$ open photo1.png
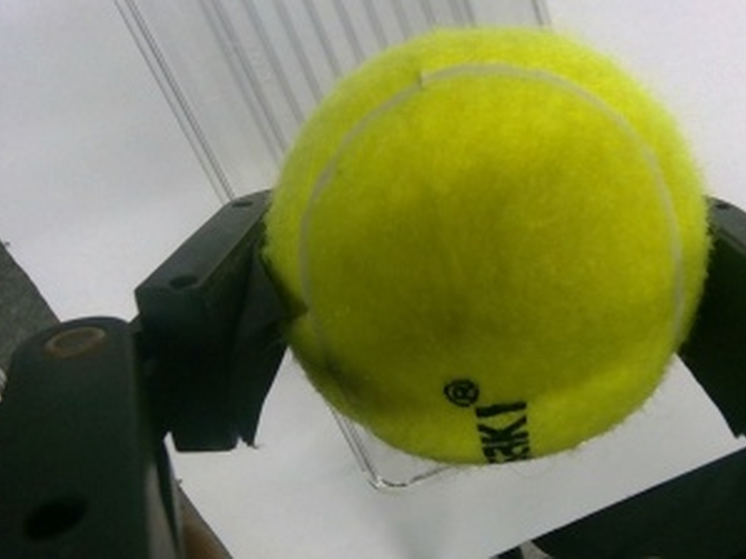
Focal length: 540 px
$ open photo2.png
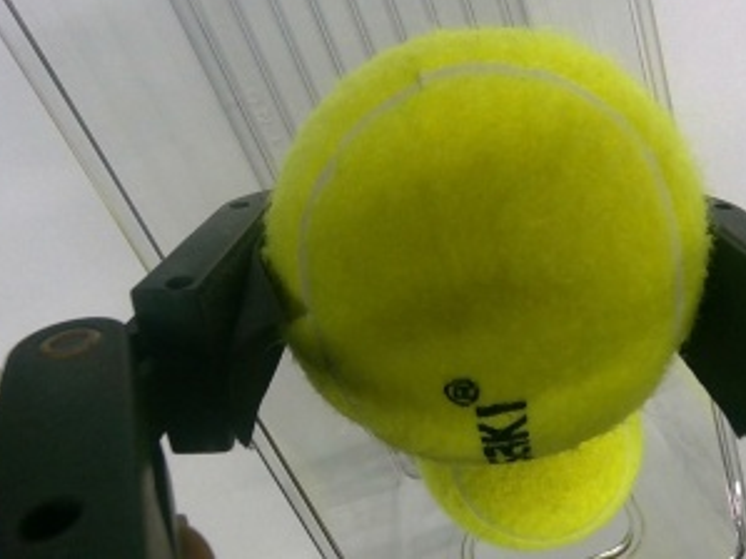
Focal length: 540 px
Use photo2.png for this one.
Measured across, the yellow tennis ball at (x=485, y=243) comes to seven centimetres.
